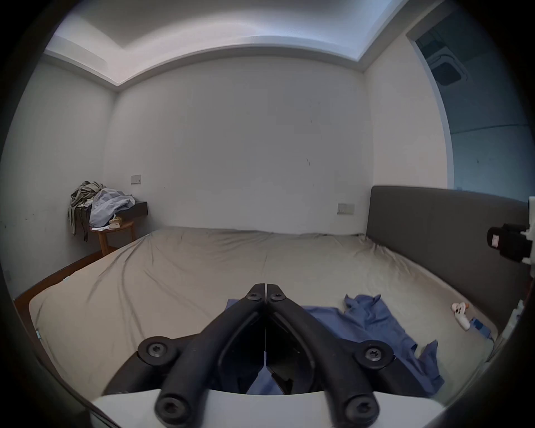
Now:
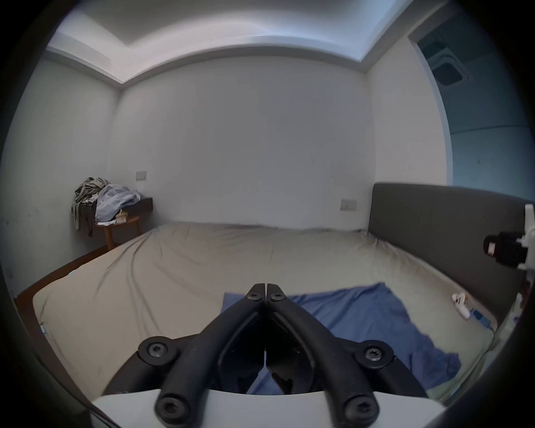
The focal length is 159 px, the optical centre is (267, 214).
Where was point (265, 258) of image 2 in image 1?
[258, 265]
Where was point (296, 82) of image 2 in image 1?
[292, 84]
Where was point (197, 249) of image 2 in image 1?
[190, 255]
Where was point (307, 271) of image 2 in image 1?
[301, 279]
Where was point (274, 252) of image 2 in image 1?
[268, 259]
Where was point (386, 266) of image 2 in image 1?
[384, 273]
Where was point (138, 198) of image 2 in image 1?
[132, 203]
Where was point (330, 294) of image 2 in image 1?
[324, 305]
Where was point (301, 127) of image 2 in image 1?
[297, 129]
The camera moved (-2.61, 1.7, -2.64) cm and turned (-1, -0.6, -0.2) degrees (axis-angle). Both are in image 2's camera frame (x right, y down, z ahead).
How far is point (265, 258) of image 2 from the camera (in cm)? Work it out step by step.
Same point in image 1: (258, 265)
Lens distortion: small
Without the rotation = (258, 265) rotated by (1, 0.6, 0.2) degrees = (260, 262)
Shift in x = 260 − 265 = -5 px, too small to triangulate
Depth by eye ≈ 81.4 cm
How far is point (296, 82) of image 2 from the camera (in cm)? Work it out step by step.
Same point in image 1: (292, 84)
Lens distortion: too large to triangulate
Depth by eye ≈ 117.6 cm
